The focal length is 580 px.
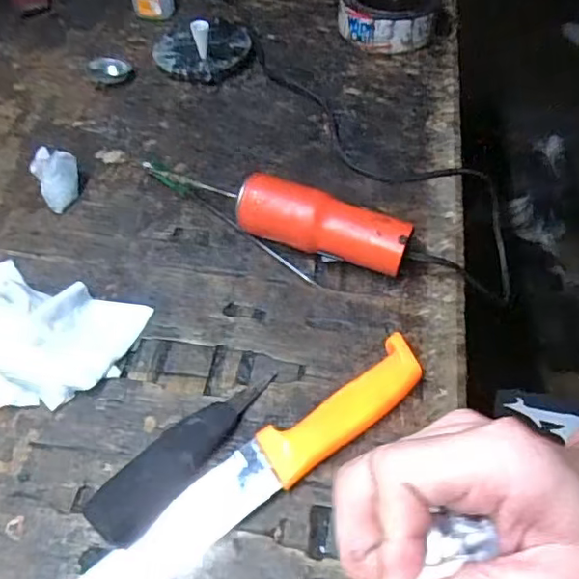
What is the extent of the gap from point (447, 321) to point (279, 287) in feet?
0.398

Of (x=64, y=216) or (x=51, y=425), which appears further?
(x=64, y=216)

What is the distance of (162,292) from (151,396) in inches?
3.15

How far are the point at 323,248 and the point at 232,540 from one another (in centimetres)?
20.1

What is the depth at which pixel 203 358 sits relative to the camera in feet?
1.286

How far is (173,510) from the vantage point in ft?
1.080

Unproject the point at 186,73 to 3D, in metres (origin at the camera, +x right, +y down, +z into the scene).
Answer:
(-0.100, -0.211, 0.561)

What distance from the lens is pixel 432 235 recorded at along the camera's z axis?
0.452 m

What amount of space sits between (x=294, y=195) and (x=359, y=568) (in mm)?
273

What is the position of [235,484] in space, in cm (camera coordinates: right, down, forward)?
(-3.0, 11.0, 33.4)

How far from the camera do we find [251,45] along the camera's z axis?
58.9cm

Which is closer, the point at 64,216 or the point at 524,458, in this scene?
the point at 524,458

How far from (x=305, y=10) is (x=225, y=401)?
49.6cm

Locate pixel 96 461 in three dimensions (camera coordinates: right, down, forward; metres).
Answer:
(-0.113, 0.101, 0.349)

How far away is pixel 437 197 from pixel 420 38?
8.74 inches

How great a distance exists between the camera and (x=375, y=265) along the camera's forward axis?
1.357ft

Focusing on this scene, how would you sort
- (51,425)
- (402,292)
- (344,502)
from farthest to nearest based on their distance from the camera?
(402,292) → (51,425) → (344,502)

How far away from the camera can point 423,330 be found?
0.401 meters

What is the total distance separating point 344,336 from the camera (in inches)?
15.72

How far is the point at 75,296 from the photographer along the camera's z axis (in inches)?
15.86

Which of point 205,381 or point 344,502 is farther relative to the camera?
point 205,381

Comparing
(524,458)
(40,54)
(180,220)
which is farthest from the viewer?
(40,54)

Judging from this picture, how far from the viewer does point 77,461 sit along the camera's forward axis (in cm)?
34.9
